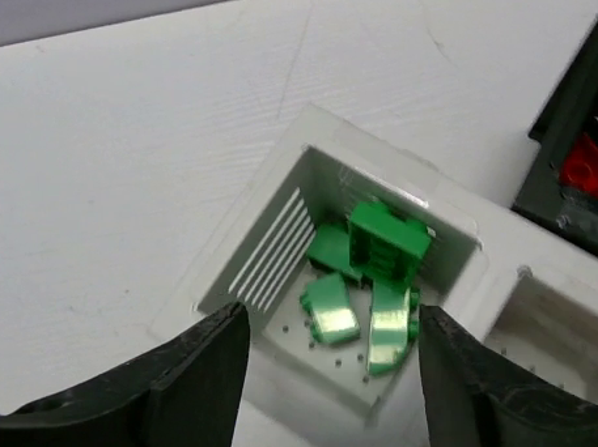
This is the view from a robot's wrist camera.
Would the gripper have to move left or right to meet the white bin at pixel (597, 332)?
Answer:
Right.
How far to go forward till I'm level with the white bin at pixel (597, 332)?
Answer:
Still 0.8 inches.
